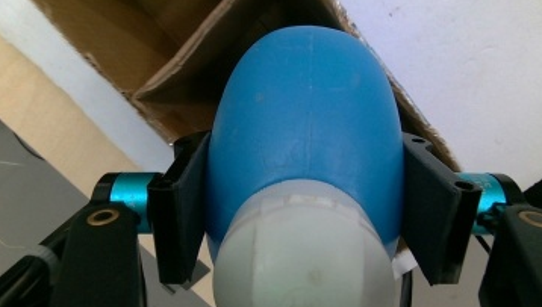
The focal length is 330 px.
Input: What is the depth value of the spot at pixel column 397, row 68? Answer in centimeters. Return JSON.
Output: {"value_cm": 29.9}
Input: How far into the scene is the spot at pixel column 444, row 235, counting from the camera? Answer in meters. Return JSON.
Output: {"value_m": 0.078}
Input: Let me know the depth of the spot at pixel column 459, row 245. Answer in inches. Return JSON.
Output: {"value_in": 3.1}
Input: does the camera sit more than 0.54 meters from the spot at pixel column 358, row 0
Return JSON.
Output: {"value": false}
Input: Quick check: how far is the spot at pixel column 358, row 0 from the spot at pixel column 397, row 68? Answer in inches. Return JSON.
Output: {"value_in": 2.8}
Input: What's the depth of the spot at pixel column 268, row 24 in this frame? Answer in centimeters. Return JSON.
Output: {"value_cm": 29.7}
